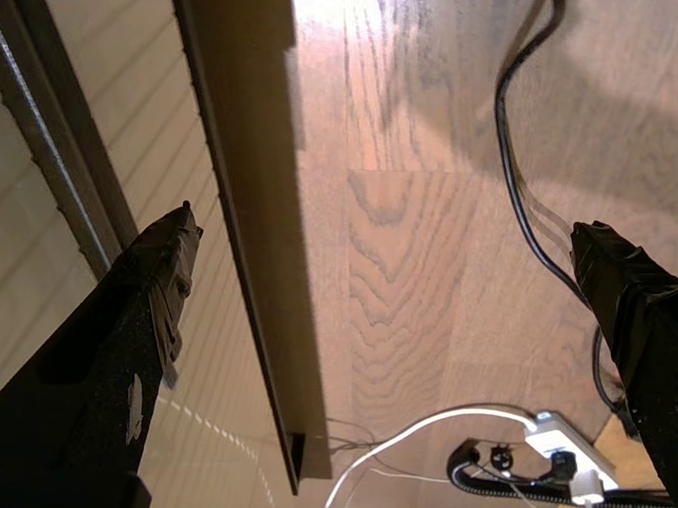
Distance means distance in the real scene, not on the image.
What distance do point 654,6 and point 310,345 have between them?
0.499 meters

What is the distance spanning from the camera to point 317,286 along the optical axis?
0.593 metres

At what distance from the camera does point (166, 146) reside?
28.8cm

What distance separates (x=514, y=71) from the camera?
0.380 metres

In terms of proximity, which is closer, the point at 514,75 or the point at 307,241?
the point at 514,75

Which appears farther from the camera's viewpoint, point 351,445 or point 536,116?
point 351,445

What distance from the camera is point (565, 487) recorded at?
820 millimetres

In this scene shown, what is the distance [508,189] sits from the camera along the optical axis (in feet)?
1.480

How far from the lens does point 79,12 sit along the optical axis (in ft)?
0.676

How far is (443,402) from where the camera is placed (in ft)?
2.404

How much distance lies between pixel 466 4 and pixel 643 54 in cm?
14.3

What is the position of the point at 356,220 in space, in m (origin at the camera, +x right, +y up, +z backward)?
(0.018, 0.035, -0.522)

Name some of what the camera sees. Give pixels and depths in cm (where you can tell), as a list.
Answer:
- handle rail (51, 164): 17.2 cm
- black cable (507, 164)

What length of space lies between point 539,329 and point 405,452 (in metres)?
0.350

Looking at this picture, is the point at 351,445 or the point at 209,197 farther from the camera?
the point at 351,445

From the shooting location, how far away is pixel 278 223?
0.533 m

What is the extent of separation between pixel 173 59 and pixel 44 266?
0.152 metres

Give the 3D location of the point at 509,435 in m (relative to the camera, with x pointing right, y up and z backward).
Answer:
(0.259, -0.275, -0.773)
